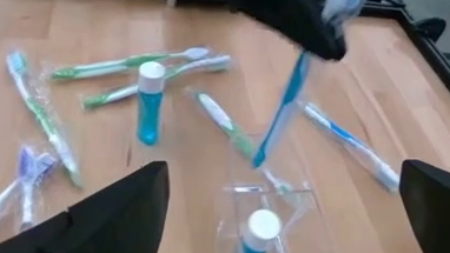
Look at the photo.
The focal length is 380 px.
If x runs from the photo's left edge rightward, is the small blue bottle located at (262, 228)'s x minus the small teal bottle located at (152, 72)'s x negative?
no
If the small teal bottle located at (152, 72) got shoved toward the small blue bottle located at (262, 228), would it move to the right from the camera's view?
yes
